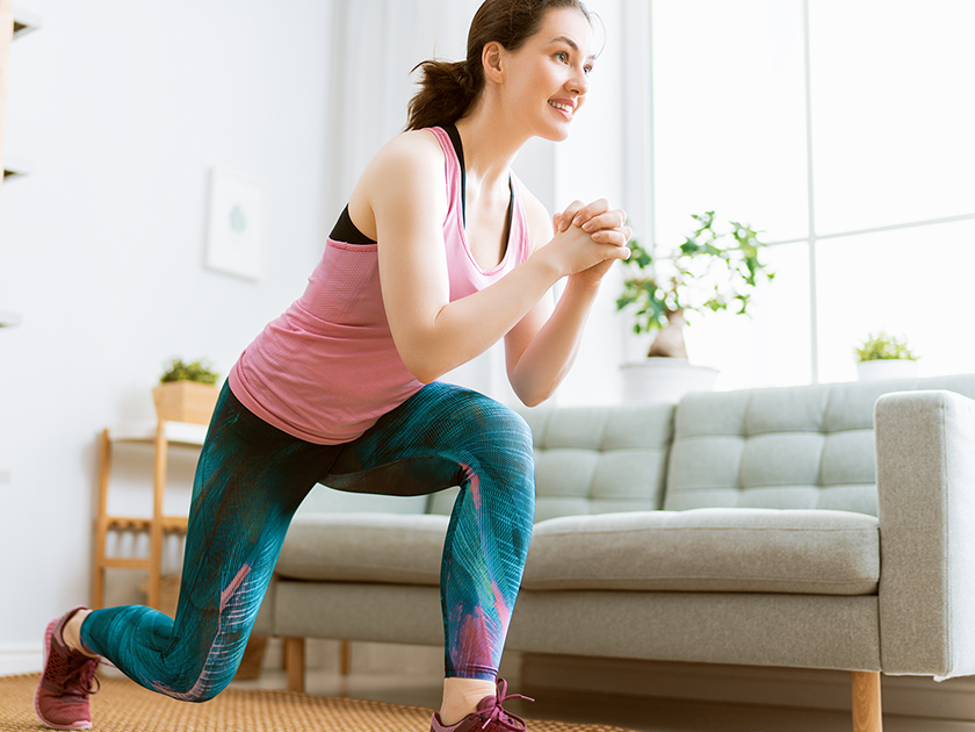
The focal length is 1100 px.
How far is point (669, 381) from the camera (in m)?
3.229
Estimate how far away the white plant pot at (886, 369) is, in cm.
297.3
